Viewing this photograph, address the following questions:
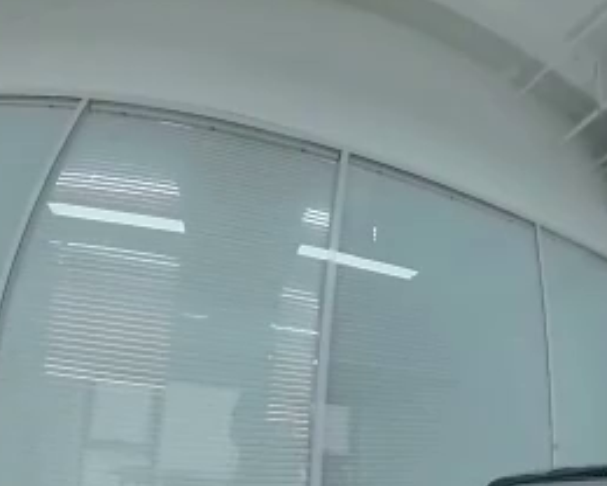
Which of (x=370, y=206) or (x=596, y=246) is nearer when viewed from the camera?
(x=370, y=206)

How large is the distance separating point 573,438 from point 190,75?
2456 millimetres

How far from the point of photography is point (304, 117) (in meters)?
1.669

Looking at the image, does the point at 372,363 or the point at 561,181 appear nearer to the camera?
the point at 372,363

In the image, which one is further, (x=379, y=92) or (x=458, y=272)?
(x=379, y=92)

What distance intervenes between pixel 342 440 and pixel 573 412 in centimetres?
118.3

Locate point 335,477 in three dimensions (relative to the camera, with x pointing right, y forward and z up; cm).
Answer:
(6.3, 97.3, -74.1)

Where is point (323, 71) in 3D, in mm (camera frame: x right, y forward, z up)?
(67, 1860, 880)

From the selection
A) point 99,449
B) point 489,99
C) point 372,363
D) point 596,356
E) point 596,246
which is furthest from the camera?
point 489,99

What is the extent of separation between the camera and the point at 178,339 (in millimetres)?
1134

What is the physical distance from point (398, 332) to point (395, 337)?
0.022 m

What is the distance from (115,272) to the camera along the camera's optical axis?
3.970ft

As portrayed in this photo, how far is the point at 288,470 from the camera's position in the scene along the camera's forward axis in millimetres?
976

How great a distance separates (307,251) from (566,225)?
1604 mm

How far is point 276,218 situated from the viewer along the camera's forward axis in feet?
4.606

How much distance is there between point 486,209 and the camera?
5.464 ft

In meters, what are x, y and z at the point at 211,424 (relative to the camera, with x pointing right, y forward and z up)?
(-0.311, 1.020, -0.531)

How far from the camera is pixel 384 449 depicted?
3.401ft

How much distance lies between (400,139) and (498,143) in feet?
2.302

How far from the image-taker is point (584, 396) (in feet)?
4.141

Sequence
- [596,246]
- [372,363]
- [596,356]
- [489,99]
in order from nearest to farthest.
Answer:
[372,363], [596,356], [596,246], [489,99]

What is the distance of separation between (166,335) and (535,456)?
5.034 feet

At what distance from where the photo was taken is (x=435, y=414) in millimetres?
1122
